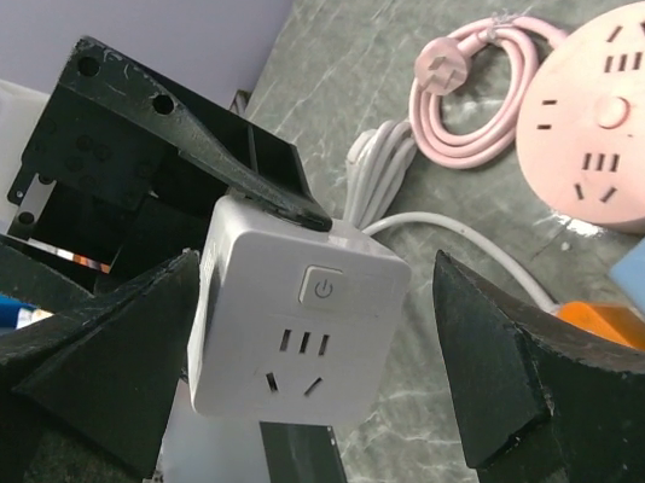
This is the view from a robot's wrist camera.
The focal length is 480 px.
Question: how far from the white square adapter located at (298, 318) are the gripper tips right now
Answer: 1.8 cm in a straight line.

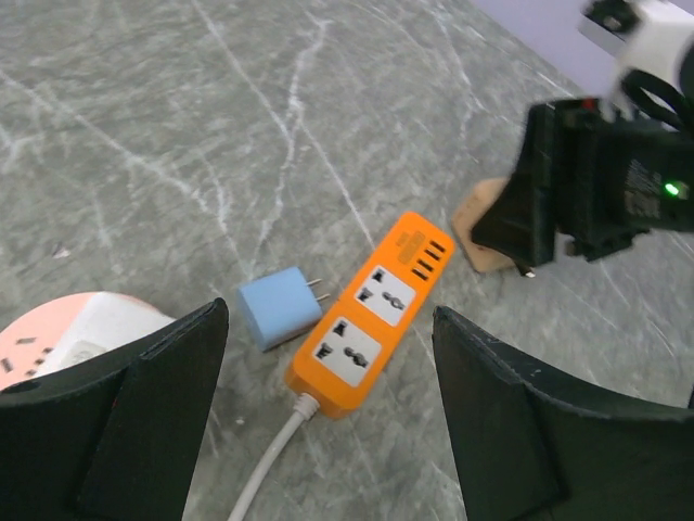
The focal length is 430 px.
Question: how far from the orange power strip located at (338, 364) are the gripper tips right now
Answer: 11.6 cm in a straight line.

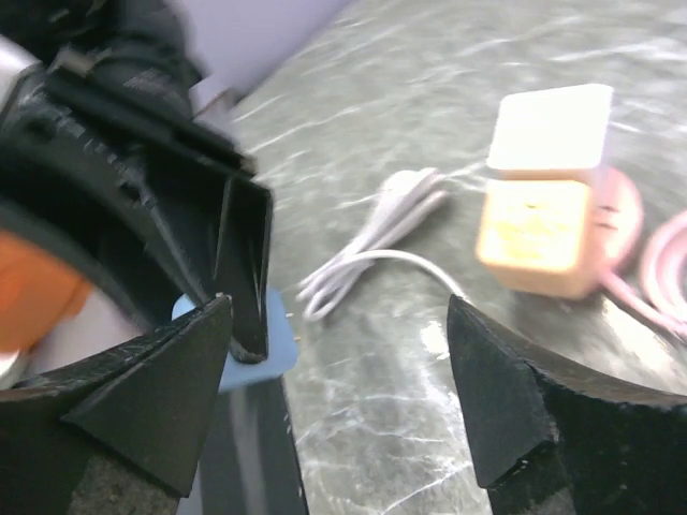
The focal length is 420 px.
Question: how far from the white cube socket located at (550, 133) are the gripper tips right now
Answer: 19.0 cm in a straight line.

